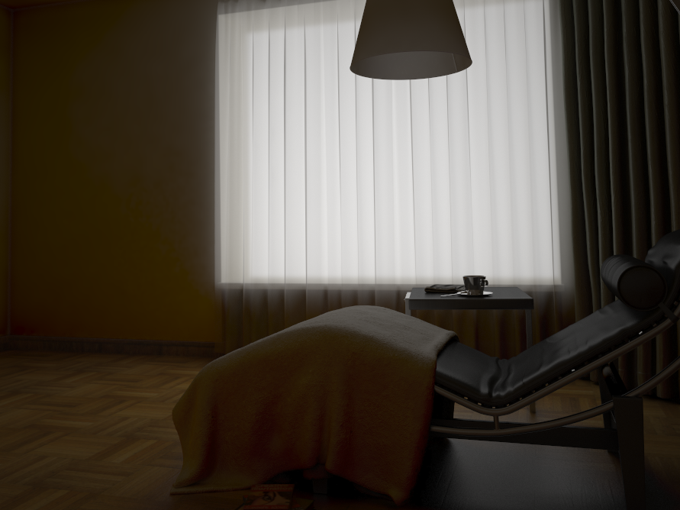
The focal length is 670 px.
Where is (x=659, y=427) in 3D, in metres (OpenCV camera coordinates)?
(1.27, 0.68, 2.80)

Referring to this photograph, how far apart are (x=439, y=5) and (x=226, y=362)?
1420 mm

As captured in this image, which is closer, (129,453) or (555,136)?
(129,453)

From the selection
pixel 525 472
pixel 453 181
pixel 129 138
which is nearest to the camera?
pixel 525 472

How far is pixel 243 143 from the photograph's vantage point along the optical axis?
4.20 m

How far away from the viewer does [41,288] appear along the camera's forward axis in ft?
15.7

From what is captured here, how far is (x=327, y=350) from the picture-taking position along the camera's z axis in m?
2.15

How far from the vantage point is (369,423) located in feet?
6.95

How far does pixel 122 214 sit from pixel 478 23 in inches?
104

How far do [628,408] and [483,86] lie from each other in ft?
7.61

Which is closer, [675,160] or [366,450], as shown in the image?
[366,450]

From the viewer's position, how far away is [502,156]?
378 cm

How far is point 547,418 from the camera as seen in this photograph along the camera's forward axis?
2.94m

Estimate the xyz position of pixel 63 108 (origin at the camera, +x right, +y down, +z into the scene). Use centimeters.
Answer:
(-197, -104, 468)

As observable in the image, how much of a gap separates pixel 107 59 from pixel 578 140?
10.3 feet

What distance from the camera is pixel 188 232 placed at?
4.43 m

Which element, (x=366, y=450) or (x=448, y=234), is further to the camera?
(x=448, y=234)

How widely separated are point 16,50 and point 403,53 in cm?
346

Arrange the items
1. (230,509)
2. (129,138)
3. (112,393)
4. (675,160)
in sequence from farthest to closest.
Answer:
(129,138) > (112,393) > (675,160) > (230,509)

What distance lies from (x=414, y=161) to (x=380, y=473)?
7.12ft

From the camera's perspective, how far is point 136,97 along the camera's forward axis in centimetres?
451

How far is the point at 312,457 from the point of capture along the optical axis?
2127mm

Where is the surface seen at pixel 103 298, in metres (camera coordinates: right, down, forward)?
(-1.62, 0.30, 4.64)
